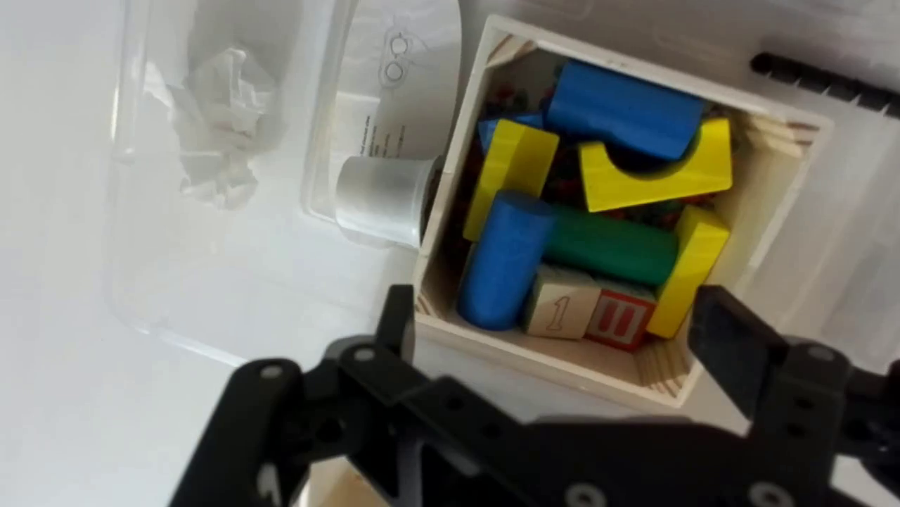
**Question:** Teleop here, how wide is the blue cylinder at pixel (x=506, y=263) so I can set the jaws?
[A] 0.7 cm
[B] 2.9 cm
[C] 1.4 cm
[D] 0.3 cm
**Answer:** B

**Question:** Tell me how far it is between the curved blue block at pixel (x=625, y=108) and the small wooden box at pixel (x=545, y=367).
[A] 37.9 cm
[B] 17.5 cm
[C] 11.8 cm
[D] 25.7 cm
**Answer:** C

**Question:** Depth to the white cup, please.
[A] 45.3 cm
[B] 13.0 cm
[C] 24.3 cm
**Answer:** C

